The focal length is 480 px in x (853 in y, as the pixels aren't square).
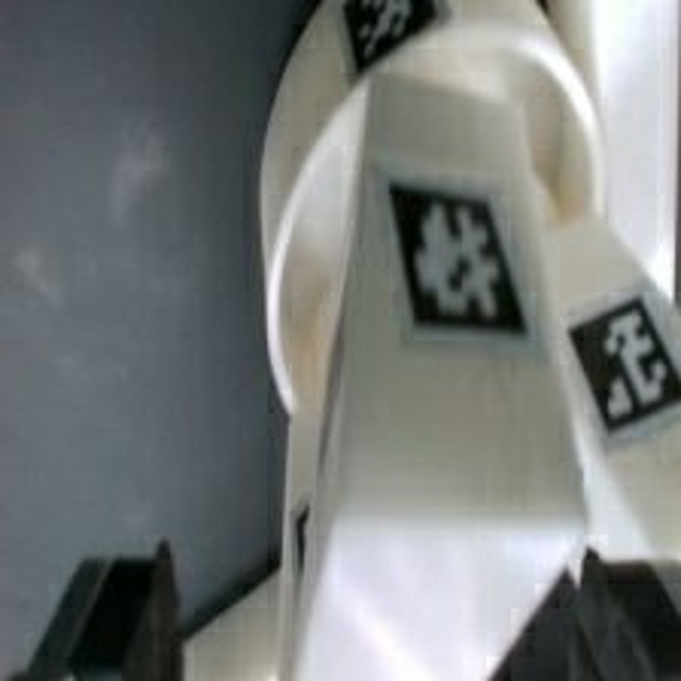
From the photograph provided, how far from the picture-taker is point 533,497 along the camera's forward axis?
64 millimetres

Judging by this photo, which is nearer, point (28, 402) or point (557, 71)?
point (557, 71)

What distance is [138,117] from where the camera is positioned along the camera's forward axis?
13.8cm

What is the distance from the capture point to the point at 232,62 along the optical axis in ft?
0.449

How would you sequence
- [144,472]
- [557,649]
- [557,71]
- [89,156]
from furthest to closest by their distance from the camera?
1. [557,649]
2. [144,472]
3. [89,156]
4. [557,71]

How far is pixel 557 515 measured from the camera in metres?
0.064

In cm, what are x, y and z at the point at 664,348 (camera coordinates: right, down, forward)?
(7.9, 0.2, 11.9)

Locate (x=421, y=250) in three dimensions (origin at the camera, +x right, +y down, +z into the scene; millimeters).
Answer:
(13, -8, 80)

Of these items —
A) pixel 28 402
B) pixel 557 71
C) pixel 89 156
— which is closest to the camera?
pixel 557 71

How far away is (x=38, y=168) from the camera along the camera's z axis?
0.455 ft

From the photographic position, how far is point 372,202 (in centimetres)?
8.3

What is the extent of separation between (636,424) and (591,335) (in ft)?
0.056

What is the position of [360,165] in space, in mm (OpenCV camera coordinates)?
(3, -17, 88)

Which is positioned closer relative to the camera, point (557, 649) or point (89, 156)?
point (89, 156)

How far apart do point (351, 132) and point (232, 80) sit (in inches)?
1.72

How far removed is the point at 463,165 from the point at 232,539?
6.92 inches

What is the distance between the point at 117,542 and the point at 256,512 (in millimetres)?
62

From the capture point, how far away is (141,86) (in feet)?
0.442

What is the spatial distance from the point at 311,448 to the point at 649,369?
9.0cm

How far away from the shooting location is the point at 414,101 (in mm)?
98

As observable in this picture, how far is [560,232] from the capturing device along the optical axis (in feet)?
0.458

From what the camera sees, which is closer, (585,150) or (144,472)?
(585,150)

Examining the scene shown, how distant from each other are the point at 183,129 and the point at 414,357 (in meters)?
0.100
